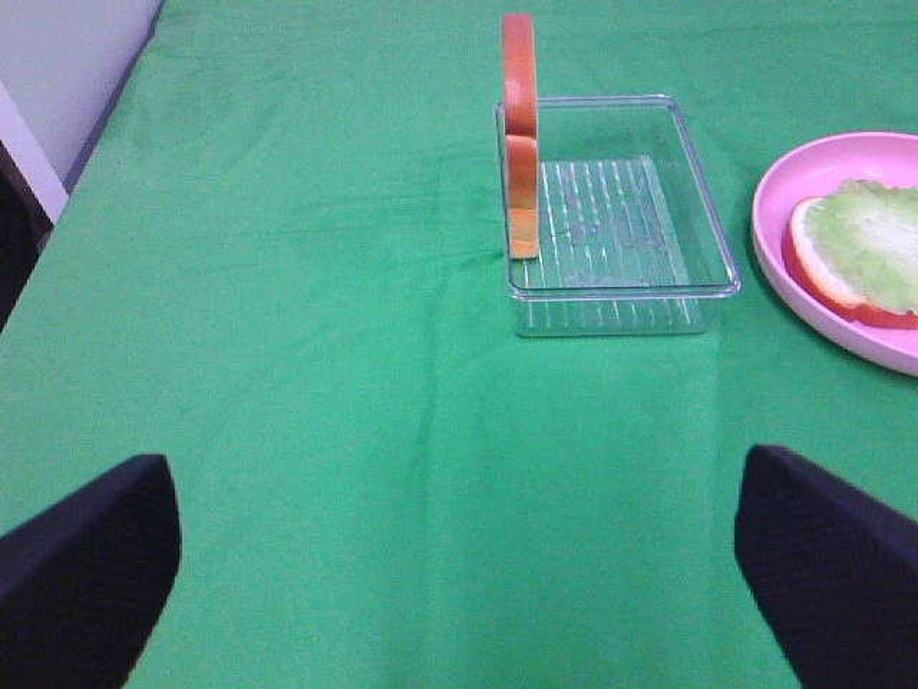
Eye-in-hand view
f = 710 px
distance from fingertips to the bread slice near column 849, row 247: 41.8 cm
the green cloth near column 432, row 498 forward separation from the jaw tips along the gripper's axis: 22.0 cm
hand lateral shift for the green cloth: 1.0 cm left
